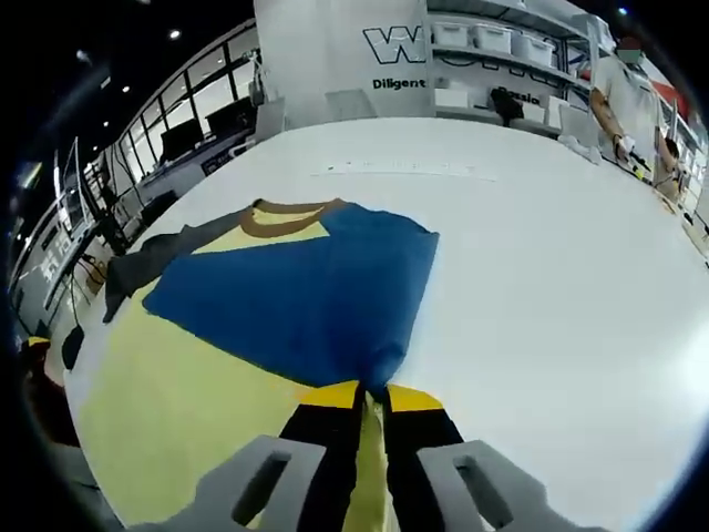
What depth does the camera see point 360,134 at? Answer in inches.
about 21.5 in
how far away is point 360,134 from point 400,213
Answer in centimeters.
about 44.8 cm
